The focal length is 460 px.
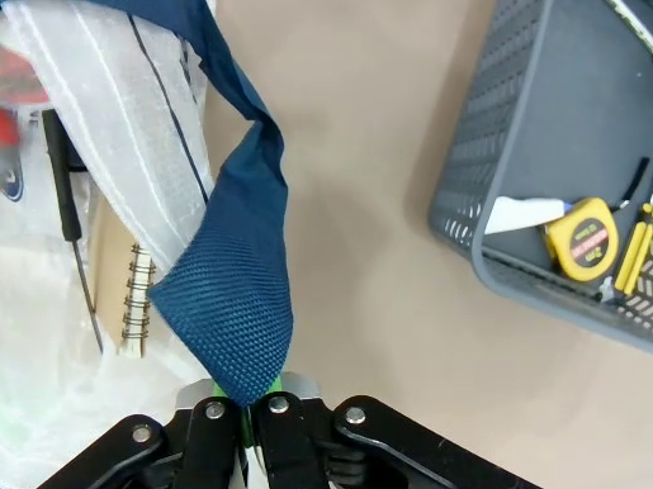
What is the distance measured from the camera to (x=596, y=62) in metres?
0.314

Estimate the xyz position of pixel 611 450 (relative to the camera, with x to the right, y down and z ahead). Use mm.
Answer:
(279, 199, 357)

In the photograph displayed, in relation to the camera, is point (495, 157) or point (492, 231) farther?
point (492, 231)

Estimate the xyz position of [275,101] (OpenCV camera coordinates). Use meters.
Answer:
(-0.038, -0.107, 0.334)

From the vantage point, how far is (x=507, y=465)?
364 mm

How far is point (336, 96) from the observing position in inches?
13.03

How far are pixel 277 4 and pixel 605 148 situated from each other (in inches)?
11.24

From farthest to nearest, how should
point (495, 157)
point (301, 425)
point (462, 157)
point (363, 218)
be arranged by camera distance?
point (363, 218)
point (462, 157)
point (495, 157)
point (301, 425)

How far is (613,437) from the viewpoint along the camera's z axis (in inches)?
14.00

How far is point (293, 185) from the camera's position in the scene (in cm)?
34.2

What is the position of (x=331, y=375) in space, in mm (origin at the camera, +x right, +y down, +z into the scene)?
(4, 105, 361)

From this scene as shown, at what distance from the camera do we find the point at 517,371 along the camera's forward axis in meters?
0.352

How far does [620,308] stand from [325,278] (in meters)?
0.251

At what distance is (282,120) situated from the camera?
33.6cm

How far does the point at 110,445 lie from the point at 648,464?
50.3cm

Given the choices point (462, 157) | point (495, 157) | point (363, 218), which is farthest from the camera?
point (363, 218)

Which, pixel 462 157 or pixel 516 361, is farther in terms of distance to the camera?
pixel 516 361

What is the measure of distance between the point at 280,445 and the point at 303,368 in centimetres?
27.6

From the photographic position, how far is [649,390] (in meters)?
0.348

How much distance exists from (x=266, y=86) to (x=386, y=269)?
16.4cm

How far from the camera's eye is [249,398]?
11.1 centimetres

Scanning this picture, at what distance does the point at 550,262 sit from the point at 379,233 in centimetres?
13.8

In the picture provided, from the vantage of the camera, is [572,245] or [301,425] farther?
[572,245]
